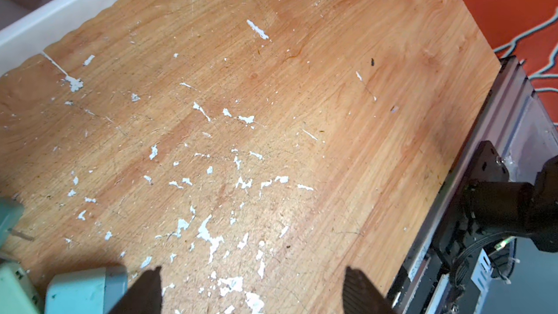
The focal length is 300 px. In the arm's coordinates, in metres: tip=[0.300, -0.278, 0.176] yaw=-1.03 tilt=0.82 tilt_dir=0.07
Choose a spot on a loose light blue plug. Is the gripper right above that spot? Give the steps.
Loose light blue plug: pixel (78, 312)
Spot straight below the gripper: (162, 230)
Error right in the image ≈ -0.052 m
Error up in the image ≈ -0.041 m
Image right, in the arm's axes = (cos(yaw), sin(yaw)) = (cos(-1.03), sin(-1.03)) = (0.515, -0.857)
Image up, in the arm's axes = (-sin(yaw), cos(yaw)) = (0.857, 0.515)
Move = error right · image right + error up · image up = -0.052 · (0.515, -0.857) + (-0.041) · (0.857, 0.515) = (-0.062, 0.023) m
Target = tip + move = (0.300, -0.278) + (-0.062, 0.023) = (0.238, -0.255) m
Length of the move = √((-0.062)² + 0.023²) = 0.066 m
Lined up (within 0.02 m)? 0.066 ≥ 0.02, so no
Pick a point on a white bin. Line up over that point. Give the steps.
White bin: pixel (5, 62)
Spot straight below the gripper: (162, 230)
Error right in the image ≈ -0.108 m
Error up in the image ≈ 0.101 m
Image right, in the arm's axes = (cos(yaw), sin(yaw)) = (cos(-1.03), sin(-1.03)) = (0.515, -0.857)
Image up, in the arm's axes = (-sin(yaw), cos(yaw)) = (0.857, 0.515)
Move = error right · image right + error up · image up = -0.108 · (0.515, -0.857) + 0.101 · (0.857, 0.515) = (0.031, 0.145) m
Target = tip + move = (0.300, -0.278) + (0.031, 0.145) = (0.331, -0.133) m
Length of the move = √(0.031² + 0.145²) = 0.148 m
Lined up before the move (within 0.02 m)? 0.148 ≥ 0.02, so no
